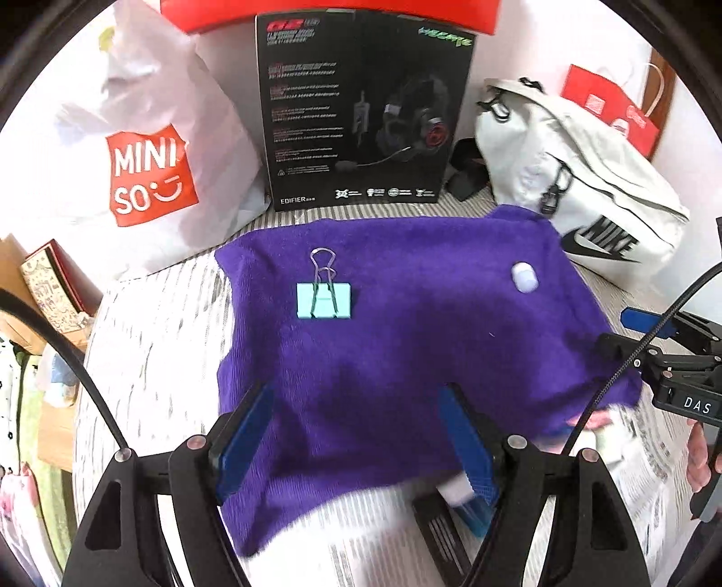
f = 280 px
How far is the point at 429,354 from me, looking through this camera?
In camera coordinates, the point at 429,354 has a depth of 0.207 metres.
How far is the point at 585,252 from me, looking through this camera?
In camera coordinates, the point at 585,252 has a depth of 0.261 metres.
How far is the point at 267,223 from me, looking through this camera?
In camera coordinates, the point at 267,223 has a depth of 0.296 metres.
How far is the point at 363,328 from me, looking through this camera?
In camera coordinates, the point at 363,328 has a depth of 0.218 metres.
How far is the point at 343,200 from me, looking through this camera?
In camera coordinates, the point at 343,200 has a depth of 0.312 metres.
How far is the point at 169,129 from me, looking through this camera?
In camera coordinates, the point at 169,129 has a depth of 0.126 metres.
